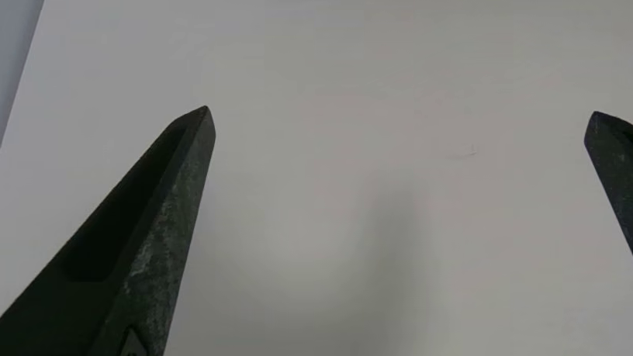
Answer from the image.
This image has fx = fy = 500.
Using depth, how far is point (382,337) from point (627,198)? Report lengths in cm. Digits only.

15

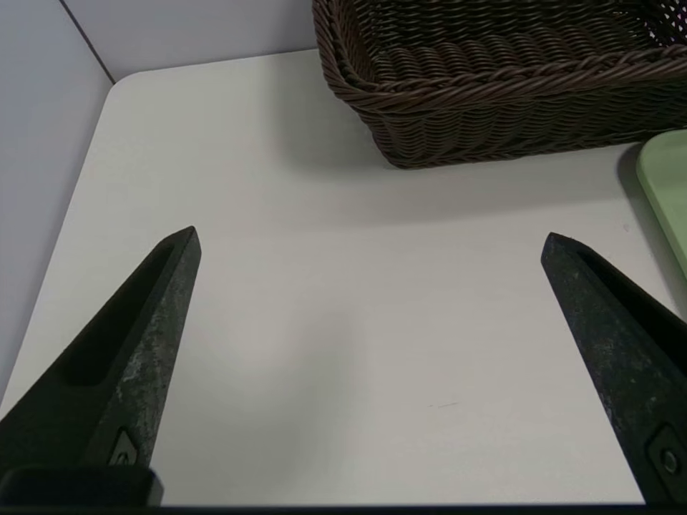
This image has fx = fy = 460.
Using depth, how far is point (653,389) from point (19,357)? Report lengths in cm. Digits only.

35

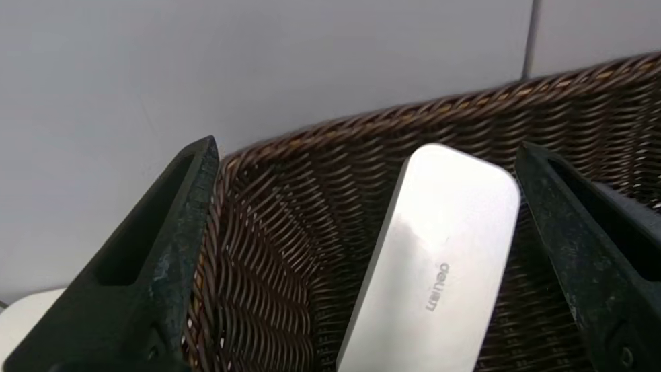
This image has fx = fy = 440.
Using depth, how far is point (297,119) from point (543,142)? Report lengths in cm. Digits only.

14

